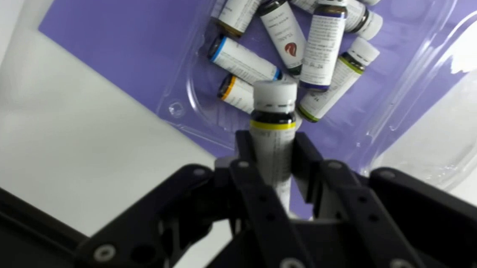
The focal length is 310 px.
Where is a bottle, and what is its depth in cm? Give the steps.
Pixel: (355, 60)
Opposite edges: (304, 118), (369, 43)
Span in the image = sqrt((369 - 304)^2 + (118 - 43)^2) = 99 px
Actual span ≈ 7.9 cm
Distance from the camera = focal length * actual span / span in the image = 310 * 7.9 / 99 = 24.7 cm
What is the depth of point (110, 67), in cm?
27.8
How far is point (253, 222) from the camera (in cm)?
8.7
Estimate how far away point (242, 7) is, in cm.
24.0
